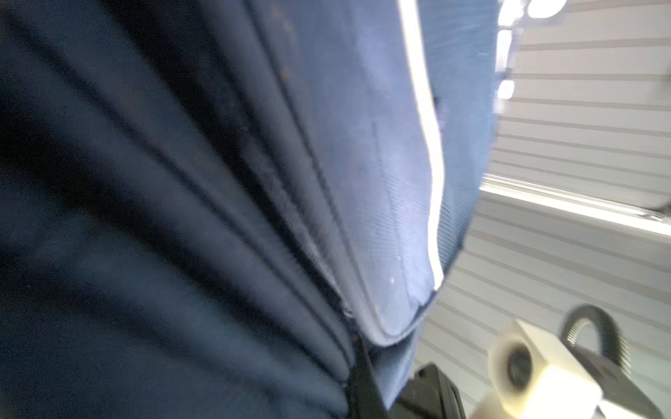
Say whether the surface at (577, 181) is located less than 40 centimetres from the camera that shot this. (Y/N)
N.
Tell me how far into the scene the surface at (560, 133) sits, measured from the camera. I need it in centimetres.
Roughly 52.1 centimetres.
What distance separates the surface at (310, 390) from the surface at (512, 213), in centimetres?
Straight line: 85.3 centimetres.
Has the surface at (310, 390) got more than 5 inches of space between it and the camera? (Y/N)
N.
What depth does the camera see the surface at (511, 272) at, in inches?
It's about 26.0 inches away.
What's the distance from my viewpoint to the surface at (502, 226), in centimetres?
Somewhere near 71.5 centimetres.
